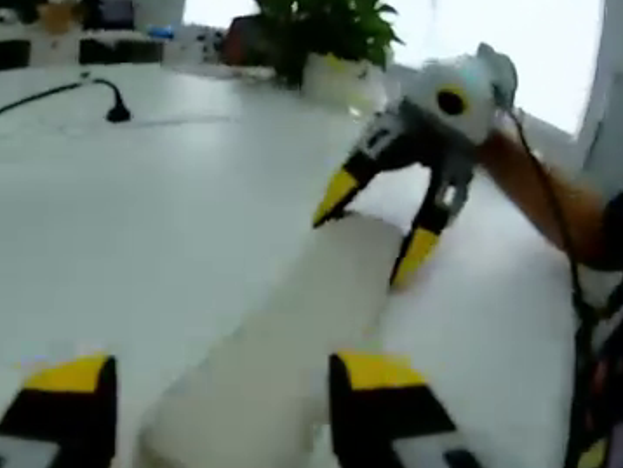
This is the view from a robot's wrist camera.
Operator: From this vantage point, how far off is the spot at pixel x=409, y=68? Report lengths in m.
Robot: 2.531 m
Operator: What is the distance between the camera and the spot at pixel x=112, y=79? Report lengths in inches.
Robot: 27.0 in
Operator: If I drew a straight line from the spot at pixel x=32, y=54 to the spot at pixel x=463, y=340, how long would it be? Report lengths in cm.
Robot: 297.1 cm
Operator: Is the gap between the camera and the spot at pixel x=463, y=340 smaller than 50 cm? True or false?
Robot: true
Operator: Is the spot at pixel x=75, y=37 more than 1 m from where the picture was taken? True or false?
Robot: true
